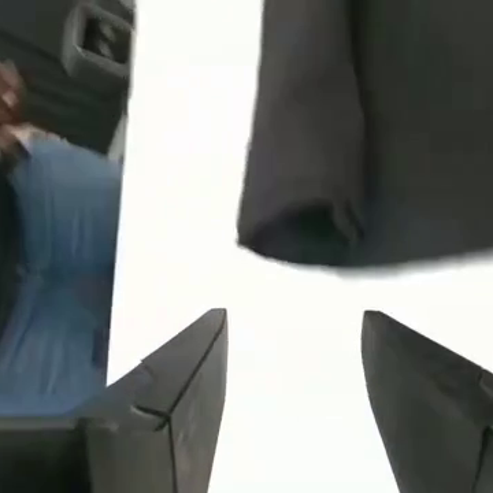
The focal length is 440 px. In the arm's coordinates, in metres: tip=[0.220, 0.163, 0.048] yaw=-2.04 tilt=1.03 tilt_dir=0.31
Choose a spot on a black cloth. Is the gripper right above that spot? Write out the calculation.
Black cloth: pixel (471, 125)
Where the gripper would land: (411, 337)
Gap right in the picture ≈ 0.028 m
Gap up in the picture ≈ 0.065 m
Picture right, in the arm's axes = (cos(yaw), sin(yaw)) = (cos(-2.04), sin(-2.04)) = (-0.452, -0.892)
Picture up, in the arm's axes = (-sin(yaw), cos(yaw)) = (0.892, -0.452)
Move = gap right · picture right + gap up · picture up = 0.028 · (-0.452, -0.892) + 0.065 · (0.892, -0.452) = (0.045, -0.054) m
New position = tip + move = (0.220, 0.163) + (0.045, -0.054) = (0.265, 0.109) m
Length of the move = √(0.045² + (-0.054)²) = 0.070 m
Lined up (within 0.02 m)? 0.070 ≥ 0.02, so no
